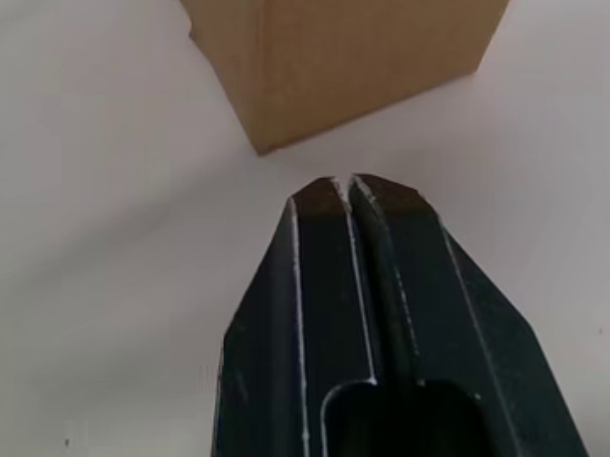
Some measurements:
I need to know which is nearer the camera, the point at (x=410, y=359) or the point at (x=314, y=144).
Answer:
the point at (x=410, y=359)
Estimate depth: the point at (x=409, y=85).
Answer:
roughly 15.8 cm
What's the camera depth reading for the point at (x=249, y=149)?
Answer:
roughly 15.8 cm
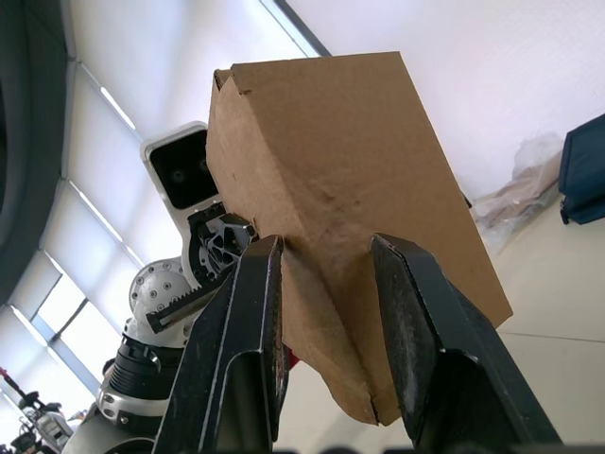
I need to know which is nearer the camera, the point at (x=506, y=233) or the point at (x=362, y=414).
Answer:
the point at (x=362, y=414)
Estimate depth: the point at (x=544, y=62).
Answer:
roughly 63.7 cm
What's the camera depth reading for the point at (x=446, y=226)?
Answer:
roughly 11.9 cm
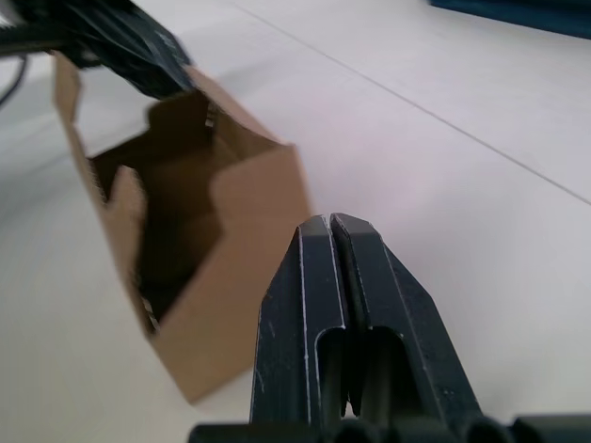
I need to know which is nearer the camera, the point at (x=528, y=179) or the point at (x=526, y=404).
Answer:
the point at (x=526, y=404)
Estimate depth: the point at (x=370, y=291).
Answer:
roughly 6.4 cm
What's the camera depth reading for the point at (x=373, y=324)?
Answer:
roughly 6.0 cm
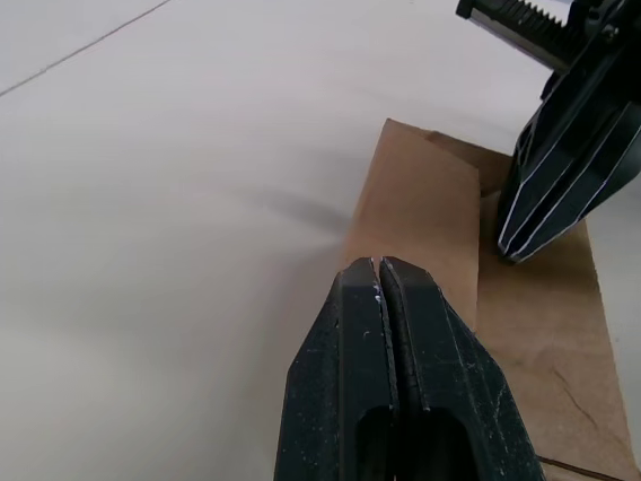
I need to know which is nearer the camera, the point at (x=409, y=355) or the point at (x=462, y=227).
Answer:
the point at (x=409, y=355)
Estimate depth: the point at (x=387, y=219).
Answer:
roughly 11.8 cm
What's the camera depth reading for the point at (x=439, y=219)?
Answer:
roughly 11.8 cm
